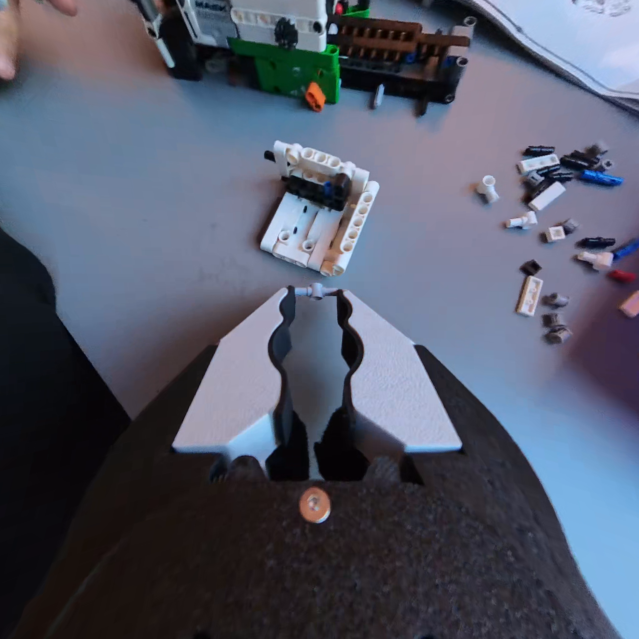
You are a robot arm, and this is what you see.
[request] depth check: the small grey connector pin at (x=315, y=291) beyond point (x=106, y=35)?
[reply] No.
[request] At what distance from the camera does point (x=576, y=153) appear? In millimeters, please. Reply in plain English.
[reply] Somewhere near 175 millimetres.
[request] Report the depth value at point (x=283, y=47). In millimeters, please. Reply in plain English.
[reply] That's 153 millimetres.
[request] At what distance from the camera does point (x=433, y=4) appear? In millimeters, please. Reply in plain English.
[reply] Depth: 208 millimetres.
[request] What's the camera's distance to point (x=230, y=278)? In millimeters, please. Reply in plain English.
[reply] Maybe 171 millimetres.
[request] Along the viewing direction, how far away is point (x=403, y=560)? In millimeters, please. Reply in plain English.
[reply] It's roughly 43 millimetres from the lens.
